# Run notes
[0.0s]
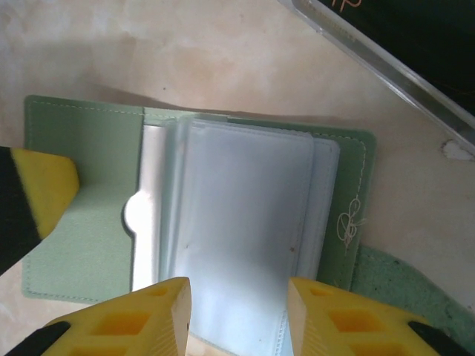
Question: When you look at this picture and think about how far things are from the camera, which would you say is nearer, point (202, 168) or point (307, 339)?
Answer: point (307, 339)

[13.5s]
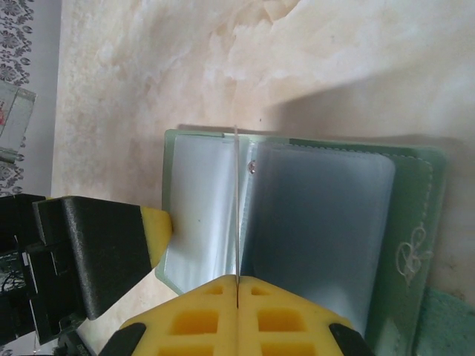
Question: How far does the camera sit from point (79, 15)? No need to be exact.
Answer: 17 inches

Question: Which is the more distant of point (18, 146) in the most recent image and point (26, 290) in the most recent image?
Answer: point (18, 146) in the most recent image

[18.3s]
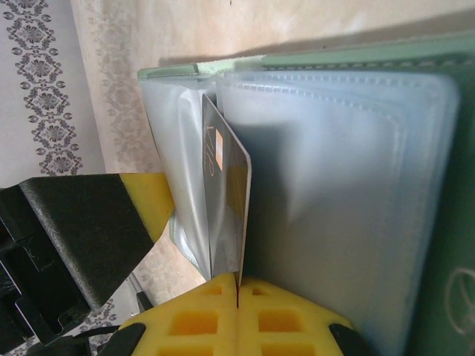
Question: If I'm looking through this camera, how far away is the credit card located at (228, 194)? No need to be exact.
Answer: 4 inches

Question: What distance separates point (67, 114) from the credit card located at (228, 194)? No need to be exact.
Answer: 22 inches

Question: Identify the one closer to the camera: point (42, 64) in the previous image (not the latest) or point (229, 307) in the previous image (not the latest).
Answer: point (229, 307) in the previous image (not the latest)

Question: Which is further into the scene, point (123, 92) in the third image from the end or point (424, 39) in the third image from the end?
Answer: point (123, 92) in the third image from the end

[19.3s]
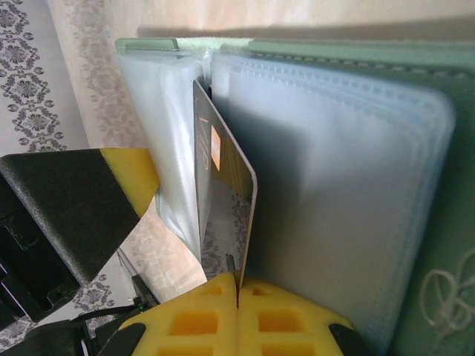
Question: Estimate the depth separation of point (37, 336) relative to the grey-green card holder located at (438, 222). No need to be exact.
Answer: 9 inches

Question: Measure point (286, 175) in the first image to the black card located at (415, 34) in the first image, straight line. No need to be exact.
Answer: 2 inches

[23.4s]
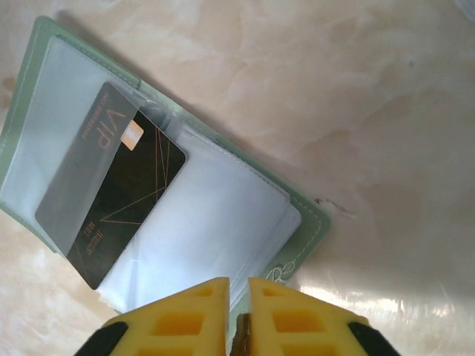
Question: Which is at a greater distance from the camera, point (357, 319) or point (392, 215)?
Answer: point (392, 215)

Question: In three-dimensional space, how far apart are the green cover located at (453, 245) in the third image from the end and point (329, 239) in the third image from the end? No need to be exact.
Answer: 1 inch

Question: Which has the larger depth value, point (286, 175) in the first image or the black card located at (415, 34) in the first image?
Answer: point (286, 175) in the first image

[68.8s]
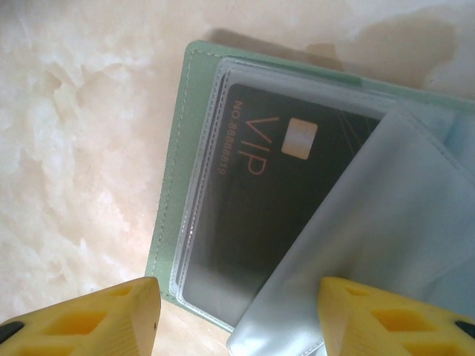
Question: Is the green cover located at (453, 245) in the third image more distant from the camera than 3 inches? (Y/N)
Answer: N

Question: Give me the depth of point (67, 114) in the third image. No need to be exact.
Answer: 22 inches

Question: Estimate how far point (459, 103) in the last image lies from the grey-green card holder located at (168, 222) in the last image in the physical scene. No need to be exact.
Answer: 4 inches

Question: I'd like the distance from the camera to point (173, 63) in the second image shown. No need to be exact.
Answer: 8 inches

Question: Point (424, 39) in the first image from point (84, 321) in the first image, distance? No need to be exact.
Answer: 4 inches

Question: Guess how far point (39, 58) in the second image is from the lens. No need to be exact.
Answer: 21 inches

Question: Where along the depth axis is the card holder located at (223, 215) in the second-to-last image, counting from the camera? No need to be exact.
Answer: 5 inches

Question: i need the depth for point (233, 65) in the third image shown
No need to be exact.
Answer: 3 inches

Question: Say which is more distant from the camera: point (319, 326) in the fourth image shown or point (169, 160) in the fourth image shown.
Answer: point (169, 160) in the fourth image shown

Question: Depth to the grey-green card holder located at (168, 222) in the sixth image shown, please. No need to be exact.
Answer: 5 inches

